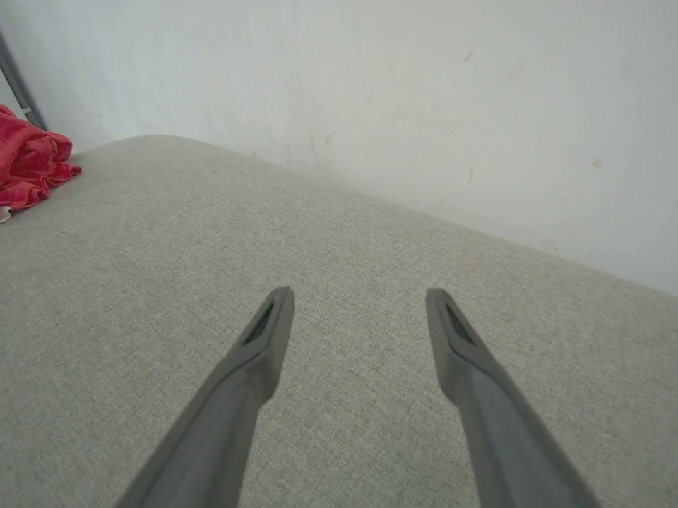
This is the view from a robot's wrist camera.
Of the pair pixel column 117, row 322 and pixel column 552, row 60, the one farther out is pixel column 552, row 60.
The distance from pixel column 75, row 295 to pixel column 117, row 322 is 5 centimetres.
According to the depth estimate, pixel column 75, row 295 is 24 centimetres from the camera.
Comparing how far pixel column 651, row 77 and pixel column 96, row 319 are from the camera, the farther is pixel column 651, row 77.
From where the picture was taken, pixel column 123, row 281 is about 25 centimetres away.
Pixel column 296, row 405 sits 16 centimetres from the camera.
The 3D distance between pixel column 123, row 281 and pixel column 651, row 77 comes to 45 centimetres.
